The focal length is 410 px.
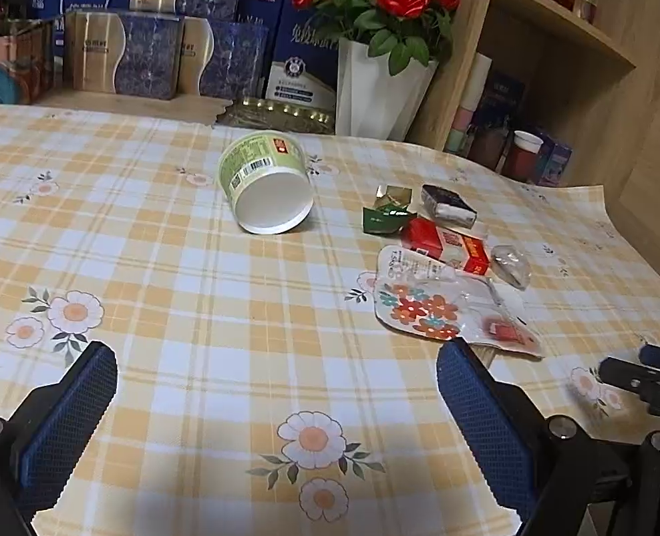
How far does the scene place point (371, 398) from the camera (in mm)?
260

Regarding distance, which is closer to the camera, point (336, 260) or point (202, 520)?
point (202, 520)

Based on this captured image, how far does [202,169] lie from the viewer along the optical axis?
1.452 feet

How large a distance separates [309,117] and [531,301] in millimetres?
576

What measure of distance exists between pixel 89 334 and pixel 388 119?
58.2 centimetres

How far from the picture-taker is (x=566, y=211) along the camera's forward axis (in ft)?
2.37

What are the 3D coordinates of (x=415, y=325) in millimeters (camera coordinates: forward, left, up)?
(319, -68, -46)

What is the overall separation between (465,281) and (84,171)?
41.0cm

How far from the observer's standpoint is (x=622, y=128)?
2.306 ft

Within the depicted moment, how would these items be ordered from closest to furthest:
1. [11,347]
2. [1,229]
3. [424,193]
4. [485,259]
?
[11,347] < [1,229] < [485,259] < [424,193]

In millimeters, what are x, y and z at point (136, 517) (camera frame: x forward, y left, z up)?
(156, 87, -124)

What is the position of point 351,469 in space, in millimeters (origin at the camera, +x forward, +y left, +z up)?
(215, -15, -115)

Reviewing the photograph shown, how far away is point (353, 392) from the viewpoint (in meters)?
0.26

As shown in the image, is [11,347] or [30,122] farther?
[30,122]

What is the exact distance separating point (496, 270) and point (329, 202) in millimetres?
205

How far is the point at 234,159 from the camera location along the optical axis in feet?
1.12

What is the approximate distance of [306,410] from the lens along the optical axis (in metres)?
0.24

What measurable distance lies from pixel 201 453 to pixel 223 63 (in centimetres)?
74.4

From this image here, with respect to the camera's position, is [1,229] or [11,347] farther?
[1,229]

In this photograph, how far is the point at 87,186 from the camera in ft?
1.16

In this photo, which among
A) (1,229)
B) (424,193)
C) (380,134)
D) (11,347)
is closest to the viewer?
(11,347)

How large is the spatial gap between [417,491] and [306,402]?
0.09 metres

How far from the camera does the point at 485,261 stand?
1.322 ft
